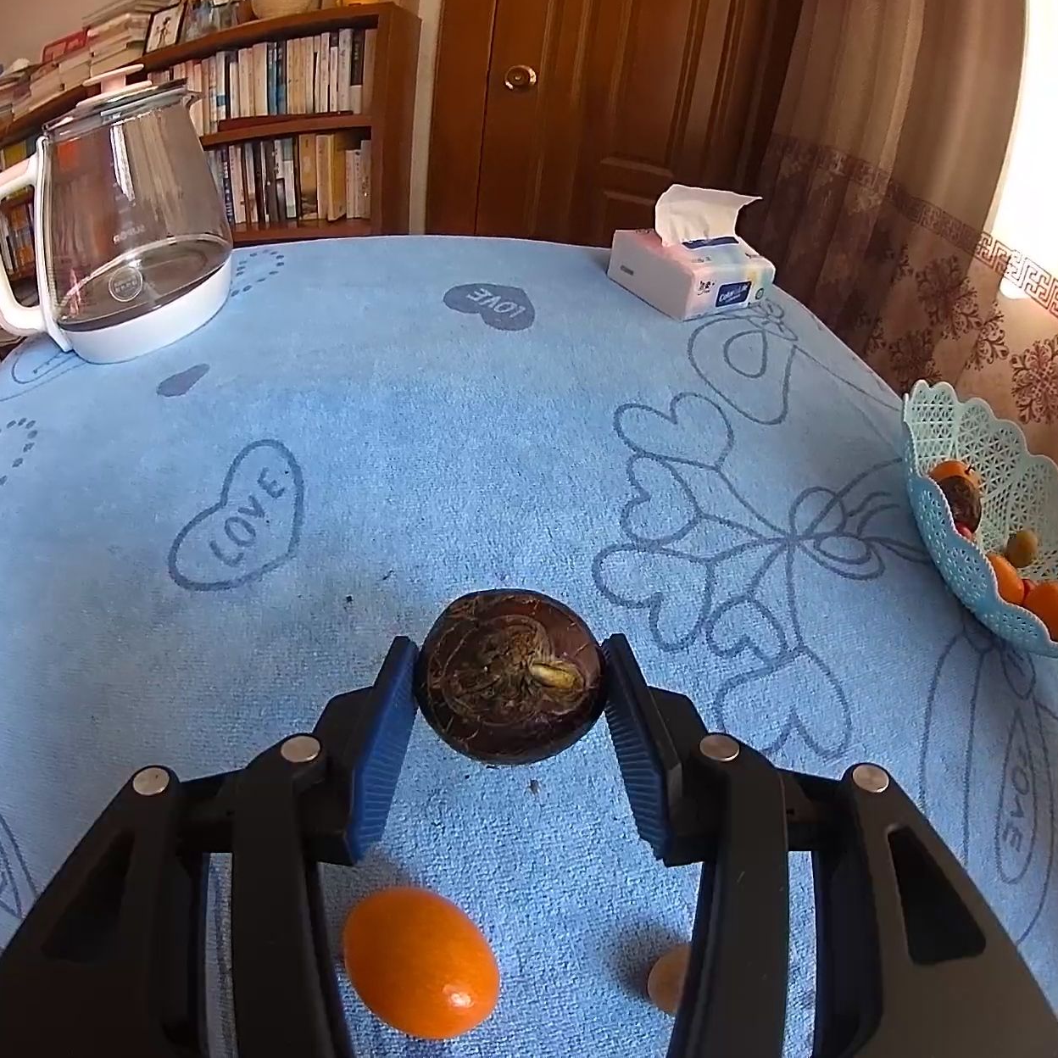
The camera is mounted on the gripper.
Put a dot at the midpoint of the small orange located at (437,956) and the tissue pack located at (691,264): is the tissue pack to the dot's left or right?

right

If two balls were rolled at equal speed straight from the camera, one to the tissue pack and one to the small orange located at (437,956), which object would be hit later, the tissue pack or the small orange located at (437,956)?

the tissue pack

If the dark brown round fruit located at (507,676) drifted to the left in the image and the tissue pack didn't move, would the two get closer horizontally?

no

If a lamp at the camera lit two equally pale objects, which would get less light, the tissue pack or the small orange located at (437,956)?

the tissue pack

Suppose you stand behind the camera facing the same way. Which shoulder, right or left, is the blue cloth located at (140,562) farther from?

right

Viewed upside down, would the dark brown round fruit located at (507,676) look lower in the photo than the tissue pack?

no

